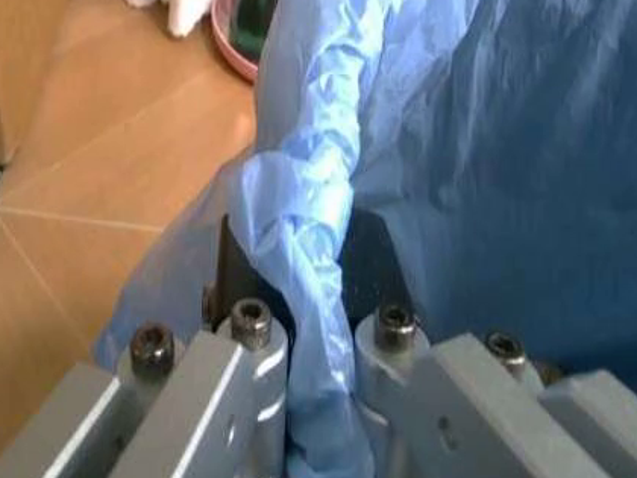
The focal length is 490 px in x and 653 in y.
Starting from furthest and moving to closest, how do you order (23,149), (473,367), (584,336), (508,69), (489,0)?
(23,149) > (584,336) > (508,69) > (489,0) > (473,367)

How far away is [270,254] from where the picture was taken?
0.087m

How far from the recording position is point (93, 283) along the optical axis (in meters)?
0.471

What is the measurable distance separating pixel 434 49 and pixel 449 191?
7.2cm

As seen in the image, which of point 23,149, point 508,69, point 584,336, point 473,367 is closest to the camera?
point 473,367

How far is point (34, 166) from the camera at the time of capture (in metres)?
0.511

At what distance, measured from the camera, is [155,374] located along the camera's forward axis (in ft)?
0.288

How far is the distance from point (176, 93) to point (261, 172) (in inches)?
23.71

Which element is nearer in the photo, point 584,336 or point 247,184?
point 247,184

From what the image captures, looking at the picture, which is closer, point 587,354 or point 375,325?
point 375,325

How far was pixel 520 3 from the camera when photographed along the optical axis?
0.578ft

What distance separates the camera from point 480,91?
19.9 centimetres

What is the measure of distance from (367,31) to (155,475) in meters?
0.078

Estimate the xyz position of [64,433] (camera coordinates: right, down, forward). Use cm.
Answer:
(-3.7, 2.1, 6.9)

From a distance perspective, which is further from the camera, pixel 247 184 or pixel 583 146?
pixel 583 146

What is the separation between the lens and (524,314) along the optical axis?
0.809ft

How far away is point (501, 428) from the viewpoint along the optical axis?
6.8 cm

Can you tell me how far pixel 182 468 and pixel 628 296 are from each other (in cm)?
21.5

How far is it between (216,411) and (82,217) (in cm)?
49.4

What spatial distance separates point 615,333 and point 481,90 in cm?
9.9

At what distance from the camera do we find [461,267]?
25.2cm

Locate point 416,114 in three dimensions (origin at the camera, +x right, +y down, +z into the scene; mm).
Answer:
(38, -38, 201)

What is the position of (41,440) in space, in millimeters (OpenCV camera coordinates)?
(-40, 22, 67)
